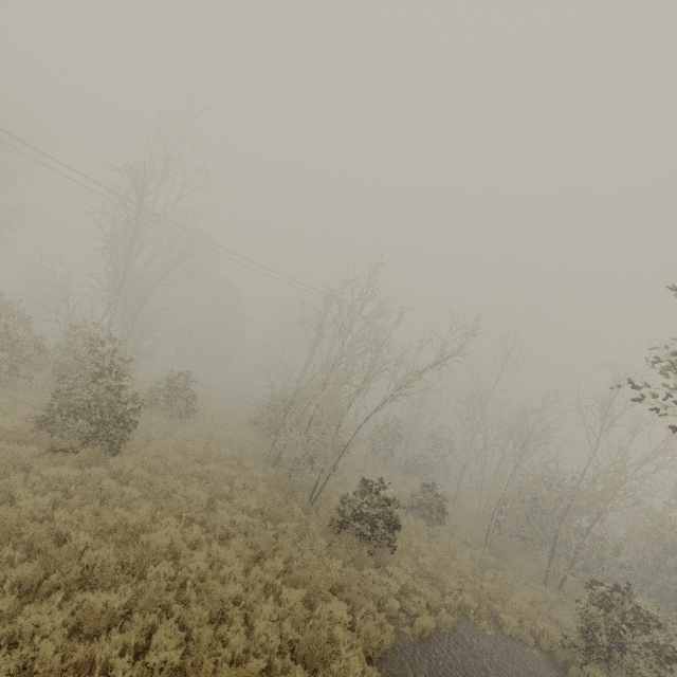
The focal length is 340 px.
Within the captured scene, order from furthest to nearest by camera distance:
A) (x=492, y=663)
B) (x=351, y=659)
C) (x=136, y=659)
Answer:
1. (x=492, y=663)
2. (x=351, y=659)
3. (x=136, y=659)

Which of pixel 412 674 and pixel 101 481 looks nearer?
pixel 412 674

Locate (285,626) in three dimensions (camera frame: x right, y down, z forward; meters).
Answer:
(-1.11, 5.97, 7.01)

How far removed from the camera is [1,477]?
850 centimetres

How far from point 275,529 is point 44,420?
8.21 meters

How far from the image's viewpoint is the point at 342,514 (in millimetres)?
12453

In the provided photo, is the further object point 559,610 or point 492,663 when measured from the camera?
point 559,610

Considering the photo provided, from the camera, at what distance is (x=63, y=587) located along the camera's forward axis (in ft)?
20.6

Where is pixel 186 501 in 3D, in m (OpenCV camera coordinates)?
(-4.56, 4.91, 10.16)

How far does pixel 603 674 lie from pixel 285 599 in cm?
995

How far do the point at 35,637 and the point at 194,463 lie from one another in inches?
313

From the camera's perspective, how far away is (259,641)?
21.3 ft

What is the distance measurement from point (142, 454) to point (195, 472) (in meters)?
2.07

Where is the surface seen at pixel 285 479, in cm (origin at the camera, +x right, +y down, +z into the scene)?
(-260, 688, 1650)

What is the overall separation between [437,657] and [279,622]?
4.26 meters

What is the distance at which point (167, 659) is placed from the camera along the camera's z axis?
5.35 metres

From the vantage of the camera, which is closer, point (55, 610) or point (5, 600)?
point (5, 600)

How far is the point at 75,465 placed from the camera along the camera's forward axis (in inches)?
397

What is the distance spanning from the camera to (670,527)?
56.5 ft

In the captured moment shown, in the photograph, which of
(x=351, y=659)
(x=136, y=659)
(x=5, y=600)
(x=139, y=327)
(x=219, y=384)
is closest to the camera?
(x=5, y=600)

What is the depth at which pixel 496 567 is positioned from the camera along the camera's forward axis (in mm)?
15781

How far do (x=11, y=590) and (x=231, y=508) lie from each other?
601 cm

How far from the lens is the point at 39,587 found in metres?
6.26
